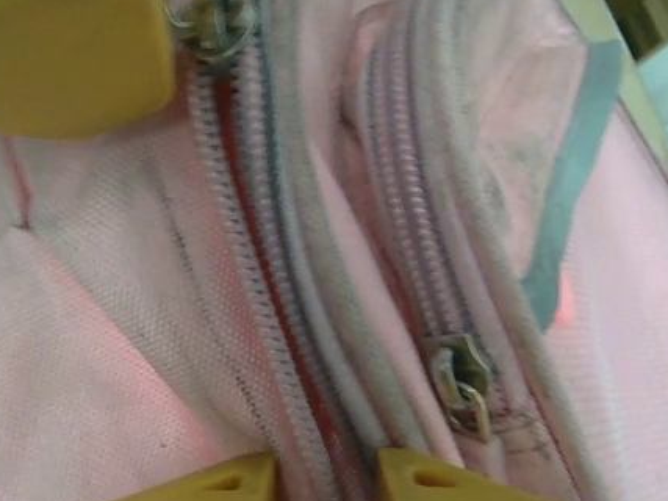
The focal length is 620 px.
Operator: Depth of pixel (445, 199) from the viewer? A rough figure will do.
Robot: Roughly 9 centimetres
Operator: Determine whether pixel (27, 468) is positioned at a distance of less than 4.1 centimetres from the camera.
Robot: No
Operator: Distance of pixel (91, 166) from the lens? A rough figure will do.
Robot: Roughly 9 centimetres
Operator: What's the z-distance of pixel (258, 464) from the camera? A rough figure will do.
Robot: Roughly 8 centimetres
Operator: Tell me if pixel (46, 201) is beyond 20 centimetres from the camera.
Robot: No
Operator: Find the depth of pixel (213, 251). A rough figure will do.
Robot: Roughly 8 centimetres
